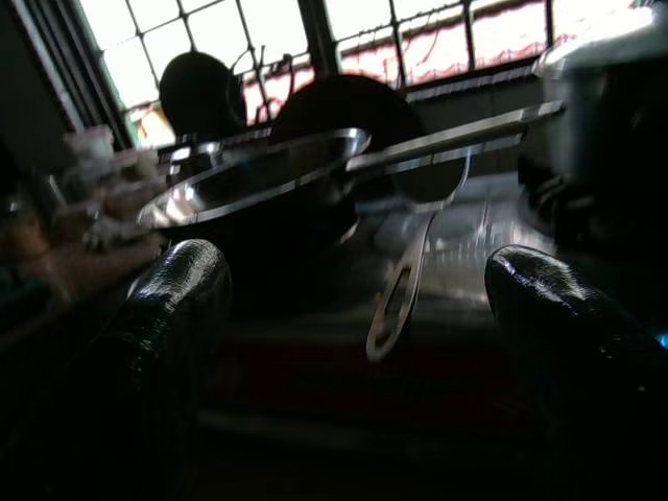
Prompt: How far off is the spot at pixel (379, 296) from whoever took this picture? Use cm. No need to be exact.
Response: I'd estimate 32 cm.

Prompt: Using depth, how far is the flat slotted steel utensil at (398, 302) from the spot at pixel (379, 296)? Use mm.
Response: 24 mm or so.

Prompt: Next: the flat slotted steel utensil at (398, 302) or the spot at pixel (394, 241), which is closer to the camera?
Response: The flat slotted steel utensil at (398, 302), by the look of it.

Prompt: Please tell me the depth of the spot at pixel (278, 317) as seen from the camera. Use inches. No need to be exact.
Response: Somewhere near 13 in.

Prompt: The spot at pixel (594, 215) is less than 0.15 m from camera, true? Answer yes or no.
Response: No.

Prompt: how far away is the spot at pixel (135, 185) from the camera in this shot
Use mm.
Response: It's roughly 784 mm from the lens.

